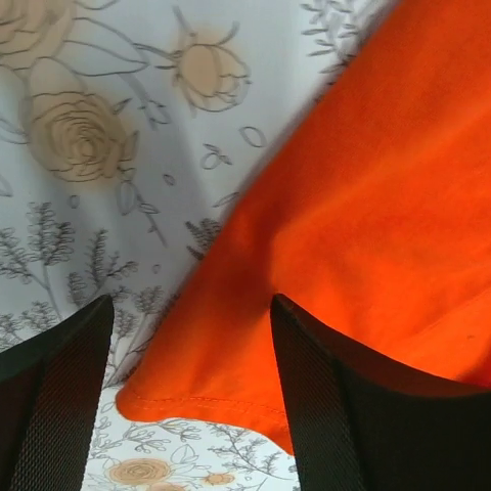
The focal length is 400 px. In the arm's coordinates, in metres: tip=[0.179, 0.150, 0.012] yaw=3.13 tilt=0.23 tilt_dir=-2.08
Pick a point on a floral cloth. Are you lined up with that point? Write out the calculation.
Floral cloth: pixel (65, 148)
Where the gripper would land: (190, 300)
Offset right in the picture ~ -0.035 m
Offset up in the picture ~ 0.061 m
Picture right, in the arm's axes = (cos(yaw), sin(yaw)) = (cos(3.13), sin(3.13)) = (-1.000, 0.012)
Picture up, in the arm's axes = (-sin(yaw), cos(yaw)) = (-0.012, -1.000)
Move = offset right * picture right + offset up * picture up = -0.035 * (-1.000, 0.012) + 0.061 * (-0.012, -1.000) = (0.034, -0.061) m
New position = tip + move = (0.179, 0.150) + (0.034, -0.061) = (0.213, 0.089) m
Length of the move = sqrt(0.034**2 + (-0.061)**2) = 0.070 m
Lined up (within 0.02 m)? 0.070 >= 0.02, so no
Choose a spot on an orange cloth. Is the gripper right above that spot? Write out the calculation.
Orange cloth: pixel (382, 220)
Where the gripper would land: (190, 300)
Offset right in the picture ~ 0.064 m
Offset up in the picture ~ 0.033 m
Picture right, in the arm's axes = (cos(yaw), sin(yaw)) = (cos(3.13), sin(3.13)) = (-1.000, 0.012)
Picture up, in the arm's axes = (-sin(yaw), cos(yaw)) = (-0.012, -1.000)
Move = offset right * picture right + offset up * picture up = 0.064 * (-1.000, 0.012) + 0.033 * (-0.012, -1.000) = (-0.064, -0.032) m
New position = tip + move = (0.179, 0.150) + (-0.064, -0.032) = (0.115, 0.118) m
Length of the move = sqrt((-0.064)**2 + (-0.032)**2) = 0.072 m
Lined up (within 0.02 m)? 0.072 >= 0.02, so no
